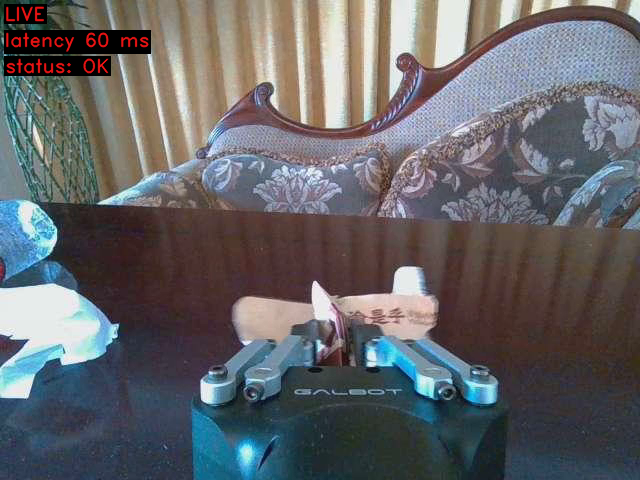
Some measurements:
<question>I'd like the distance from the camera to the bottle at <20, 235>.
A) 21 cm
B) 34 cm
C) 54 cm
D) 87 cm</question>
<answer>B)</answer>
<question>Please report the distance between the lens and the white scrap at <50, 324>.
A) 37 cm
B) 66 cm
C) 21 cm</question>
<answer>C)</answer>
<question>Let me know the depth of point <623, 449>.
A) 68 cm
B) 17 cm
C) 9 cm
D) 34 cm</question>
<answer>B)</answer>
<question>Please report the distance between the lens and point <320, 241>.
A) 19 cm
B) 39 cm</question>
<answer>B)</answer>
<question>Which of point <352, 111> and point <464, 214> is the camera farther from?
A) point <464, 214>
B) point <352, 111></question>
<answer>B)</answer>
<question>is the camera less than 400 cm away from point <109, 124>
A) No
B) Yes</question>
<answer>B)</answer>
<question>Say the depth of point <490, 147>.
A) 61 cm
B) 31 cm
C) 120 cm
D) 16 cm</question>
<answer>C)</answer>
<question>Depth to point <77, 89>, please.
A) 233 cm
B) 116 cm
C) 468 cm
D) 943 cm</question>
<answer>A)</answer>
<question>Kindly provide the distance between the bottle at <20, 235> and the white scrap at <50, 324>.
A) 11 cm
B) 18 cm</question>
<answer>B)</answer>
